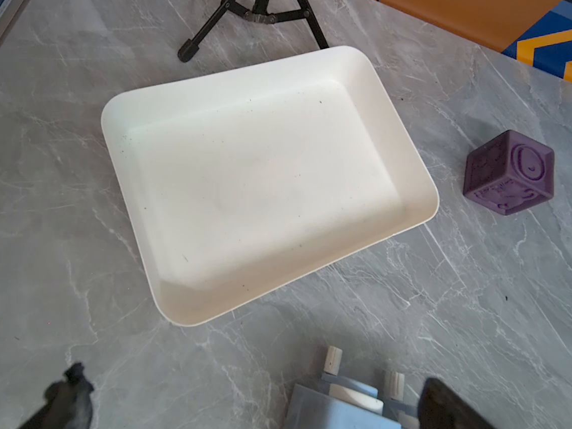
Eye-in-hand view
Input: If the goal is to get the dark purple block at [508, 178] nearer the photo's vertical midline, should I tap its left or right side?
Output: right
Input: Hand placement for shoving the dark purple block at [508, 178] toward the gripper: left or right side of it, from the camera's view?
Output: right
